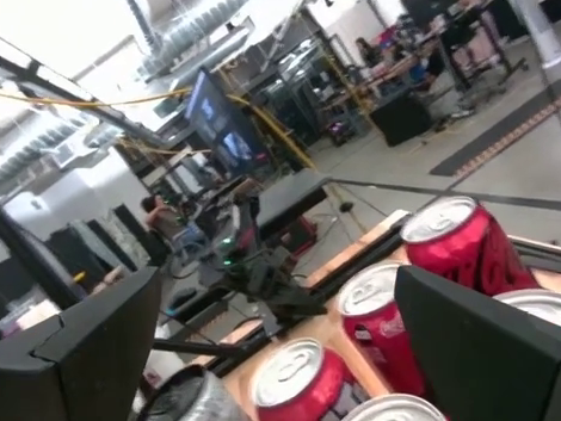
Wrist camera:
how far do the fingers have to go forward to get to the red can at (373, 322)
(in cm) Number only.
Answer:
10.2
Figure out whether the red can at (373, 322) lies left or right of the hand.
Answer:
right
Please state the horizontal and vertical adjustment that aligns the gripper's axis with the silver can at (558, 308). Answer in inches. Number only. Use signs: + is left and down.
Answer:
[-4.7, 1.5]
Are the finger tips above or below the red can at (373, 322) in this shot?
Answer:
above
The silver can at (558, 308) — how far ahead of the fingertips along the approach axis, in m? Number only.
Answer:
0.040
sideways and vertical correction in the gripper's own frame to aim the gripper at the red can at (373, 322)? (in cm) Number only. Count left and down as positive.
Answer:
[-6.7, 9.0]
